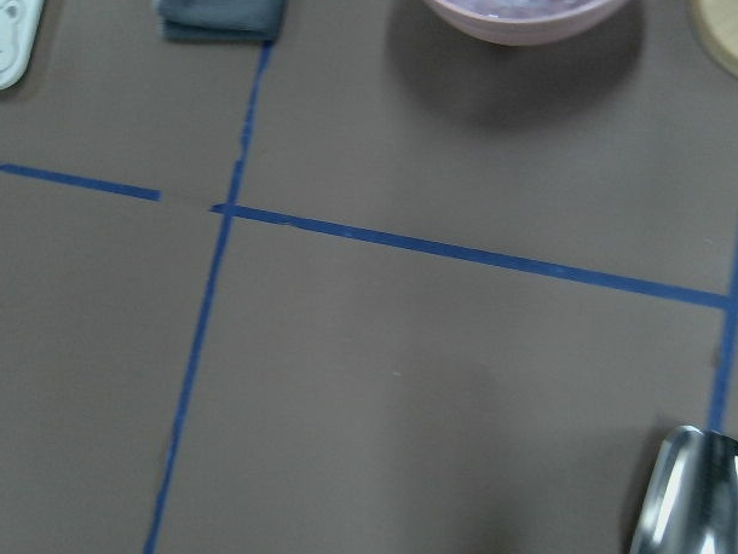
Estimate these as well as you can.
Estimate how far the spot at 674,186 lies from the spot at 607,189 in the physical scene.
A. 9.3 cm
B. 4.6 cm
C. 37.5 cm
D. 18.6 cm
B. 4.6 cm

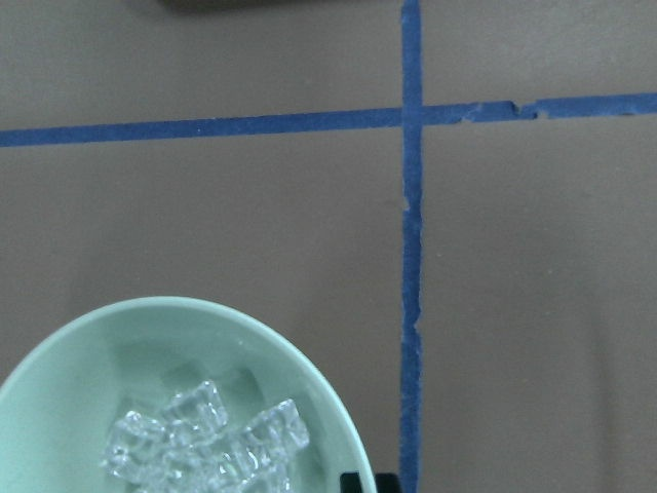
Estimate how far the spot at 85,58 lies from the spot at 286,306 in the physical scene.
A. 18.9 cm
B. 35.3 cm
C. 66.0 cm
A. 18.9 cm

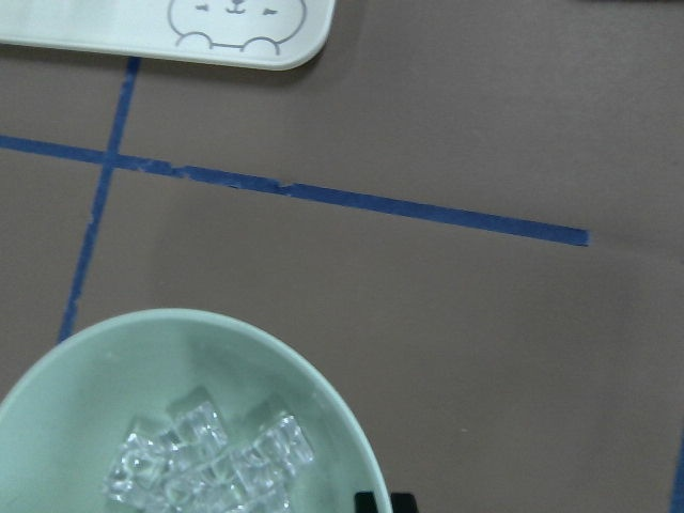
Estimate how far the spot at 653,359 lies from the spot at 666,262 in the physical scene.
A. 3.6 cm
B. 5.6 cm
B. 5.6 cm

